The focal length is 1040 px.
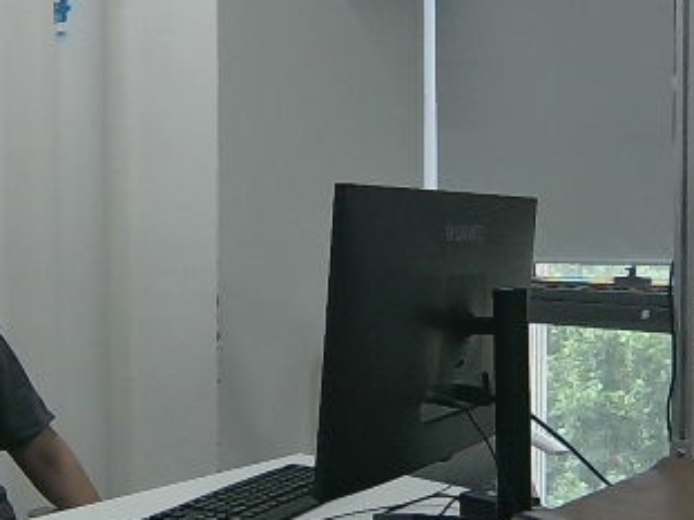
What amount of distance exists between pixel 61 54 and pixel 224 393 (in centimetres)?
90.4

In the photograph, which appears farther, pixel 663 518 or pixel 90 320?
pixel 90 320

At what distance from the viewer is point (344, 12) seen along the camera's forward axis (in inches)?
106.12

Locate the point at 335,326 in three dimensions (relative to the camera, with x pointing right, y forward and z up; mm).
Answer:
(-11, 997, -65)

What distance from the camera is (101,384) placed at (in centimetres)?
256.8

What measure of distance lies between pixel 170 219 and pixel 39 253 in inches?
15.67

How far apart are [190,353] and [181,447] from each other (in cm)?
22.7

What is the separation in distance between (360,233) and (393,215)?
7.3 centimetres

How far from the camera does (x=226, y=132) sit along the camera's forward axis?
239.1 centimetres

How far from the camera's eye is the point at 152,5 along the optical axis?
2.470 metres

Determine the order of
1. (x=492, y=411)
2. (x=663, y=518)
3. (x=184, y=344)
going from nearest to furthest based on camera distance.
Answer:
(x=663, y=518) < (x=492, y=411) < (x=184, y=344)

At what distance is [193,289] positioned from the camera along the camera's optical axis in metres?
2.423

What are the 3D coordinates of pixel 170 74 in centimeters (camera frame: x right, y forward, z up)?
(-41.6, 244.5, 43.7)

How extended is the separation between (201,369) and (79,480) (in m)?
0.636

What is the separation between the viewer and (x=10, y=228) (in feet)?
8.374

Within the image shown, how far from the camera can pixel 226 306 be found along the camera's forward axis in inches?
94.49

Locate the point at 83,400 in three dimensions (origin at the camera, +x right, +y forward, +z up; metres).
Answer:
(-0.646, 2.530, -0.345)

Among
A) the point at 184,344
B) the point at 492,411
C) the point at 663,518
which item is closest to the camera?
the point at 663,518

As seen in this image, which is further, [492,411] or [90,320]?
[90,320]

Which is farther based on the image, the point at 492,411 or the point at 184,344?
the point at 184,344

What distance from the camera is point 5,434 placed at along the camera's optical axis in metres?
1.759

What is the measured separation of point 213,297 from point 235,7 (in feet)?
2.217

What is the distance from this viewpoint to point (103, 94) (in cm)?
254.2
